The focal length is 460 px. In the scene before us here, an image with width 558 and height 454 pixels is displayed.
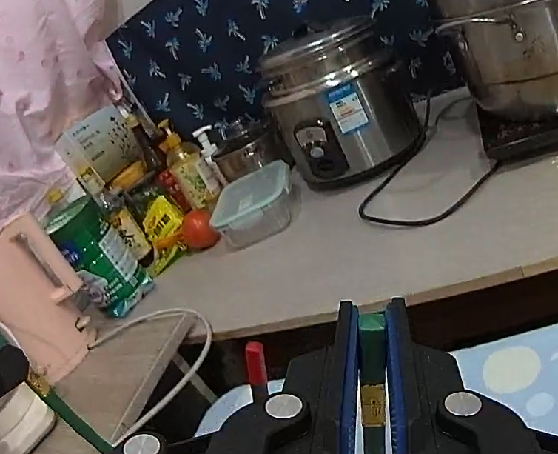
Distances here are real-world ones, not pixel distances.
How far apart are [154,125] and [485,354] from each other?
103.1 cm

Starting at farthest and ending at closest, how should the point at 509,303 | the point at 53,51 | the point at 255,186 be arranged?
the point at 53,51 → the point at 255,186 → the point at 509,303

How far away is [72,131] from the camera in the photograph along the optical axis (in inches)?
40.33

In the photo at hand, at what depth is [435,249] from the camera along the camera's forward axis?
0.523m

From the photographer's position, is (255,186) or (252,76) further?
(252,76)

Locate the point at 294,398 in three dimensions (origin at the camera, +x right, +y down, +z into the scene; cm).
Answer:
(0.2, 3.1, 8.1)

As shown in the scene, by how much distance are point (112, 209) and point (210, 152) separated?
270 mm

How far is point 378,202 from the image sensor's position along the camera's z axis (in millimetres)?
693

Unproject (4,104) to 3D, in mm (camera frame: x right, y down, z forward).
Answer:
(-627, -253, 863)

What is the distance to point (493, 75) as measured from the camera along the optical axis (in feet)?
1.801

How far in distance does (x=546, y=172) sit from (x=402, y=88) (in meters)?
0.315

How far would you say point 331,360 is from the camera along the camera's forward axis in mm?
96

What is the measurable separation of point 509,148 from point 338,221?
0.921ft

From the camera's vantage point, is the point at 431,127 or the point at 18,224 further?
the point at 431,127

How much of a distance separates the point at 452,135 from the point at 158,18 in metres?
0.766

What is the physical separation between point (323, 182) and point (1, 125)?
0.708m

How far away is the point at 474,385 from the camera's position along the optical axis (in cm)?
36.9

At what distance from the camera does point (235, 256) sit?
2.596 feet

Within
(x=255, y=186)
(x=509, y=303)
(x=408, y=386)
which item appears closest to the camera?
(x=408, y=386)

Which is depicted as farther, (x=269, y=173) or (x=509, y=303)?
(x=269, y=173)

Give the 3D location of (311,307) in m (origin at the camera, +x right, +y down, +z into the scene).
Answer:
(0.039, 0.098, 0.555)

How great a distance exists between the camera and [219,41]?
1.027m

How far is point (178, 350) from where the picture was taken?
65.3 centimetres
